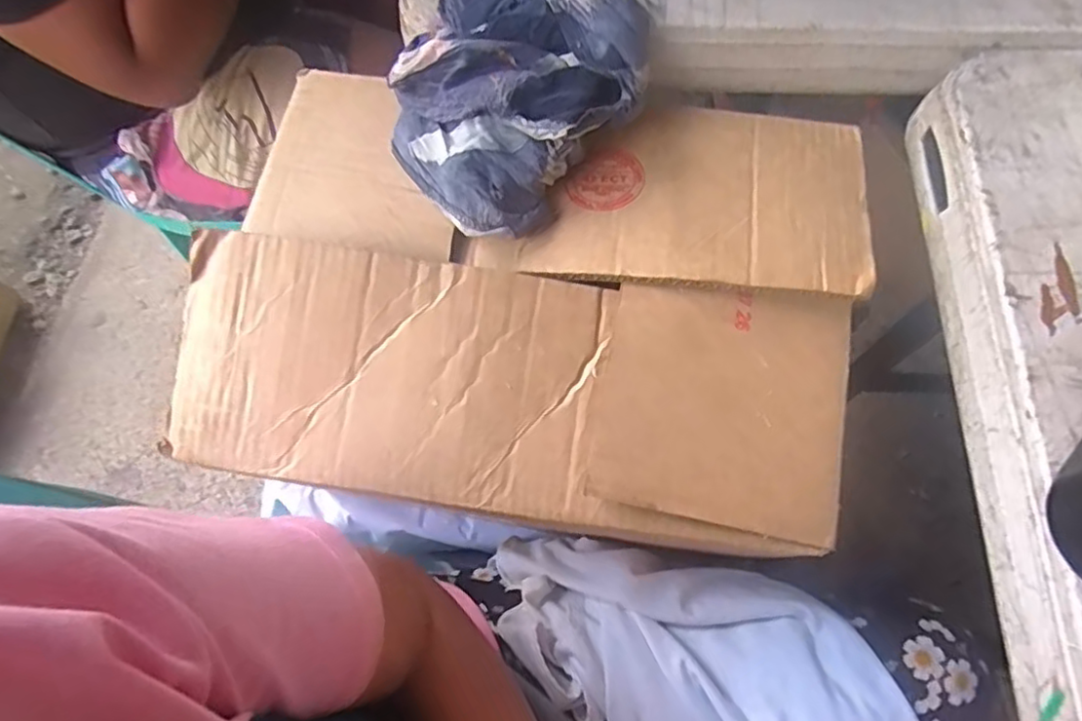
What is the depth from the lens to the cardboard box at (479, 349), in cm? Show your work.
Edges: (195, 249), (848, 350)
True span parallel to the image plane ≈ 38.4 cm
Span in pixels = √((848 - 195)² + (350 - 249)²) = 661 px
Focal length ≈ 640 px
Distance = focal length · true span / span in pixels = 640 · 38.4 / 661 = 37.2 cm
